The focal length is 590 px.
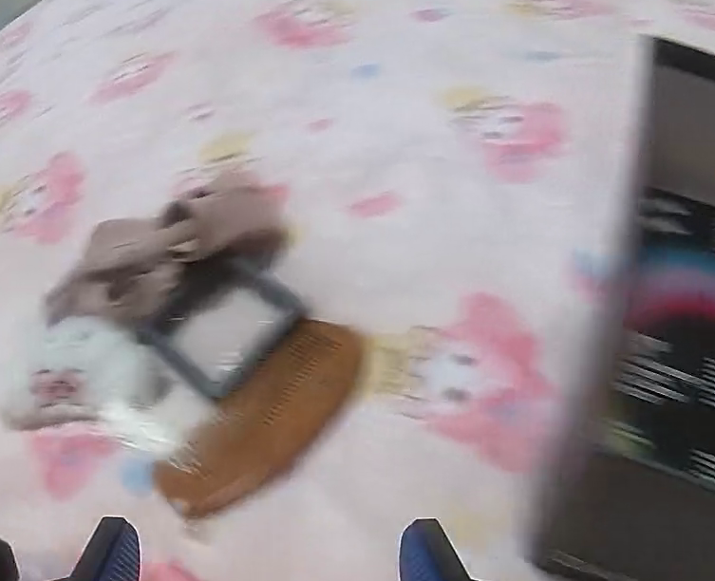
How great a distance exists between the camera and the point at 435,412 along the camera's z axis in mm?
254

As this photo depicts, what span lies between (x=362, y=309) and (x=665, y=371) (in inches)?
5.97

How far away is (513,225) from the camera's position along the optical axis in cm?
32.0

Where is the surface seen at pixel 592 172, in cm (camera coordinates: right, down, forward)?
(14.7, -7.6, 33.9)

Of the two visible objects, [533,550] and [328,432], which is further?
[328,432]

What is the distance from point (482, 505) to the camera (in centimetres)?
22.3

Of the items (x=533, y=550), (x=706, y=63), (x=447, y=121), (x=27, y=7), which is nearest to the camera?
(x=533, y=550)

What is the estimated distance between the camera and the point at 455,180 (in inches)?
13.68

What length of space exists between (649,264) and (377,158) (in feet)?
0.612

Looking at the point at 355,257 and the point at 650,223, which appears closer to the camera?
the point at 650,223

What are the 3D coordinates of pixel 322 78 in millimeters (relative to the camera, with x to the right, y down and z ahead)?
(-23, -165, 435)

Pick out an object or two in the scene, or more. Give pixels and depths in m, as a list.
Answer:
- dark box (702,554): 0.144 m
- brown comb (265,426): 0.258 m
- bed (369,42): 0.462 m

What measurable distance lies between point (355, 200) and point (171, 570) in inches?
8.97

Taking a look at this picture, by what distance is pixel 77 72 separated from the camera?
529 millimetres

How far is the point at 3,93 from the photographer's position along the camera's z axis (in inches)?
21.81

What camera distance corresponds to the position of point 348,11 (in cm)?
49.3

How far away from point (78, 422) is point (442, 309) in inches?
7.72

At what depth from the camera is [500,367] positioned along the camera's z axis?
263 millimetres
